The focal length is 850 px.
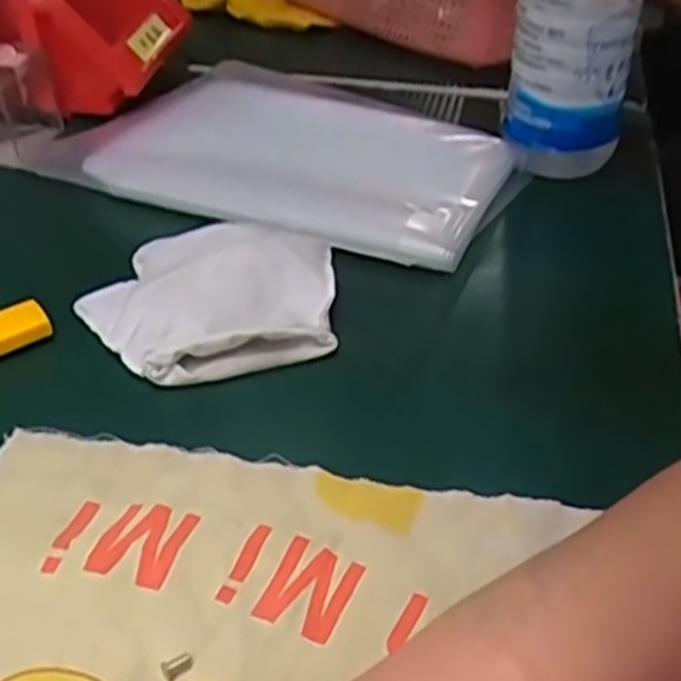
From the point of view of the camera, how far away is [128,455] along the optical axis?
34.0 cm

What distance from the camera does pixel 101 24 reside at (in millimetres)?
653

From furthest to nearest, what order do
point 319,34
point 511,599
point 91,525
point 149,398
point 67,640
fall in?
point 319,34 → point 149,398 → point 91,525 → point 67,640 → point 511,599

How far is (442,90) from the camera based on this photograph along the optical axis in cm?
61.2

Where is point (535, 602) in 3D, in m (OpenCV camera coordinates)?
(0.047, 0.063, 0.200)

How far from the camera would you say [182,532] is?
0.311 m

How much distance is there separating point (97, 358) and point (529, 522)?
0.205 m

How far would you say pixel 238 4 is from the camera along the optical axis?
78.3 centimetres

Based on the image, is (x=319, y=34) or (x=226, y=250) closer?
(x=226, y=250)

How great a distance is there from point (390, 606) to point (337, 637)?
2.1 cm

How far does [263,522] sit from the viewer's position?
31.1 centimetres

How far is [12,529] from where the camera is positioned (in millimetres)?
316

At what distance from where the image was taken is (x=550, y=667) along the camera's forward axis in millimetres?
187

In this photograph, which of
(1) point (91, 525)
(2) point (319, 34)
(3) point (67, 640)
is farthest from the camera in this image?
(2) point (319, 34)

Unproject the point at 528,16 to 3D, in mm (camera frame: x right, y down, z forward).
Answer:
(108, -186, 488)

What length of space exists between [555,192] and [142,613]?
0.343m

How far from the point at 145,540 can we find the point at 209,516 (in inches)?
0.96

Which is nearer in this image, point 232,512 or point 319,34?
point 232,512

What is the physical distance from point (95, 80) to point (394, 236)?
251 mm

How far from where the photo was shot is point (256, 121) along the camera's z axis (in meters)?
0.511

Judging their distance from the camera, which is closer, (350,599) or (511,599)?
(511,599)

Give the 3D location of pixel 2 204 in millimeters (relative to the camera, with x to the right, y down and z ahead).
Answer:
(-199, -80, 520)

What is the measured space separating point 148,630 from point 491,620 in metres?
0.132
